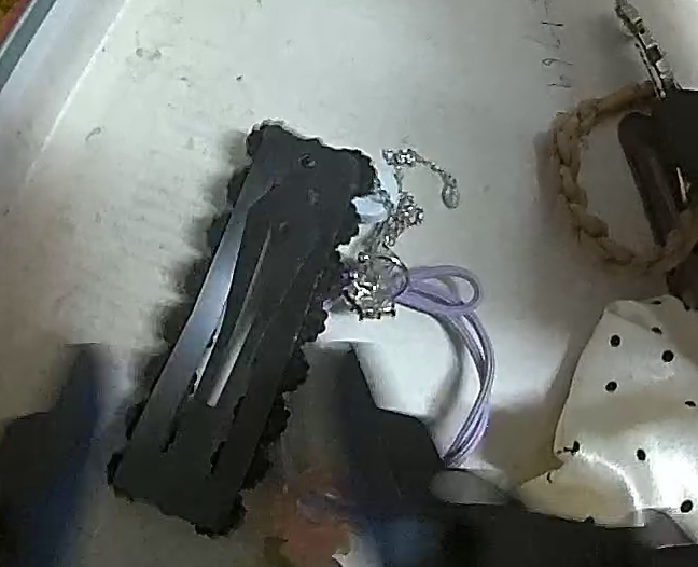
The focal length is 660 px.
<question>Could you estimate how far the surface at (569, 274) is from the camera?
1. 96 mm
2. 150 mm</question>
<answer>2</answer>
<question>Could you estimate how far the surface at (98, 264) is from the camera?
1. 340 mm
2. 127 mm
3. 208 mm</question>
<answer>2</answer>
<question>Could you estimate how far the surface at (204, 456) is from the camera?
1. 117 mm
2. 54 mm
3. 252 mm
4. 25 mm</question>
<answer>1</answer>
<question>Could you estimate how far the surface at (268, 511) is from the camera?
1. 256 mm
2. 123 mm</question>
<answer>2</answer>
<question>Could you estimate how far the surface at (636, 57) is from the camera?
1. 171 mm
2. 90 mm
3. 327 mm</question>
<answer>1</answer>
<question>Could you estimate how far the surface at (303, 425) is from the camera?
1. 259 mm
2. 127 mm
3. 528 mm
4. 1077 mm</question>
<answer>2</answer>
